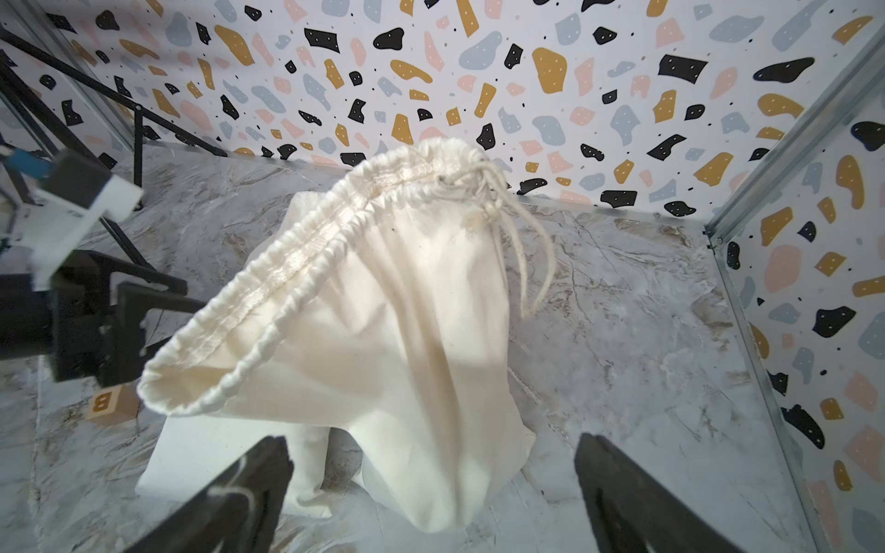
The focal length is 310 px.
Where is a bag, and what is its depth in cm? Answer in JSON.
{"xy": [351, 335], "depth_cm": 14.0}
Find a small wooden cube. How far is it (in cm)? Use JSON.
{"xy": [112, 409], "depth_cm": 34.1}
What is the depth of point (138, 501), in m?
0.314
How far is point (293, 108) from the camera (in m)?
0.561
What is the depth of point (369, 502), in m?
0.309
